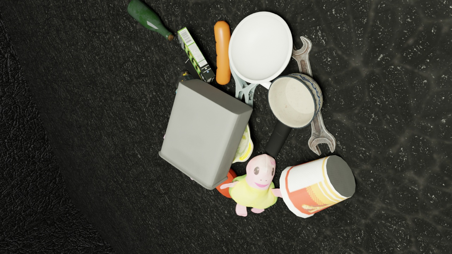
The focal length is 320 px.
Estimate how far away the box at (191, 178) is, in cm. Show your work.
Opposite edges: (163, 136), (191, 180)
True span parallel to the image plane ≈ 19.0 cm
Span in the image = √((191 − 163)² + (180 − 136)²) = 52 px
Distance = focal length × true span / span in the image = 320 × 19.0 / 52 = 116.9 cm
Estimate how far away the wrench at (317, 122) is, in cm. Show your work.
Opposite edges: (302, 36), (331, 152)
True span parallel to the image plane ≈ 26.0 cm
Span in the image = √((331 − 302)² + (152 − 36)²) = 120 px
Distance = focal length × true span / span in the image = 320 × 26.0 / 120 = 69.3 cm
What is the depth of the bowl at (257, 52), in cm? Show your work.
Opposite edges: (260, 11), (260, 83)
True span parallel to the image plane ≈ 15.6 cm
Span in the image = 83 − 11 = 72 px
Distance = focal length × true span / span in the image = 320 × 15.6 / 72 = 69.3 cm
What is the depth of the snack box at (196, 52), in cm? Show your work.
Opposite edges: (179, 30), (210, 82)
True span parallel to the image plane ≈ 16.3 cm
Span in the image = √((210 − 179)² + (82 − 30)²) = 61 px
Distance = focal length × true span / span in the image = 320 × 16.3 / 61 = 85.5 cm
